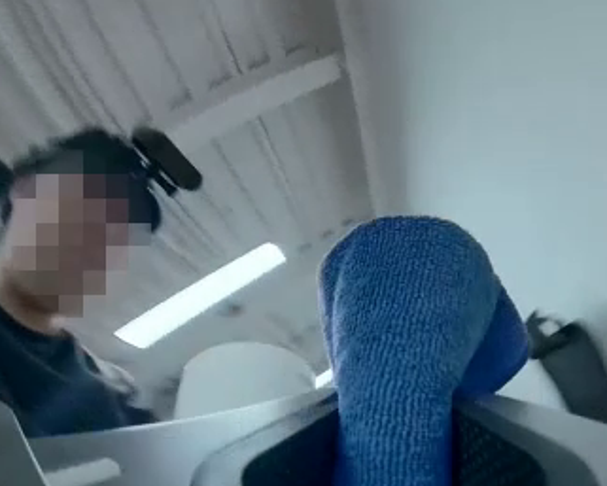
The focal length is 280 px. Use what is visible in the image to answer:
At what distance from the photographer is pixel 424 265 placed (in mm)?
83

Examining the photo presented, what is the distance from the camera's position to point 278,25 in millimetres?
1476

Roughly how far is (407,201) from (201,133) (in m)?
1.275

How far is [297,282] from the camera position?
9.371 ft

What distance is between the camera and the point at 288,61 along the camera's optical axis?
158.5 centimetres

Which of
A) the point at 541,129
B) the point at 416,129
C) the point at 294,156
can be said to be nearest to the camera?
the point at 541,129

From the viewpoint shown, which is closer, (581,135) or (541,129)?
(581,135)

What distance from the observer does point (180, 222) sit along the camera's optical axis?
2101 mm

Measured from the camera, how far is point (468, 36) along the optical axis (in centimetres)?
73.5

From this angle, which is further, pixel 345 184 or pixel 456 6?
pixel 345 184

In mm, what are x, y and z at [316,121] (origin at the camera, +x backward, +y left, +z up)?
(-1918, -60, 827)

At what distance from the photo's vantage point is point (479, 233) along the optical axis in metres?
1.214

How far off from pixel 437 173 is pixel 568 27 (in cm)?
93.4

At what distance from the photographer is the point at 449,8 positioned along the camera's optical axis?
0.736 m

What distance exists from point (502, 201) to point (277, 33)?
5.036 ft

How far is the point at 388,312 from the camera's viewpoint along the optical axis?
81mm

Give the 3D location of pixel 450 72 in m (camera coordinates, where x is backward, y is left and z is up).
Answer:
(-0.897, -0.518, 0.671)

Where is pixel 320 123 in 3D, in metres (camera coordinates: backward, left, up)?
(-1.935, -0.087, 0.823)

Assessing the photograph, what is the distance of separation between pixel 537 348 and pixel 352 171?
6.042 feet

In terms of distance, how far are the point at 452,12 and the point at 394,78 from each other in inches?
20.45

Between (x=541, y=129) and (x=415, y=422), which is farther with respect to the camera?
(x=541, y=129)

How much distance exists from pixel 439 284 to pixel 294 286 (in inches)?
110.85

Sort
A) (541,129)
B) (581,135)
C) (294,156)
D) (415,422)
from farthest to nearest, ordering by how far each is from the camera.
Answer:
(294,156)
(541,129)
(581,135)
(415,422)
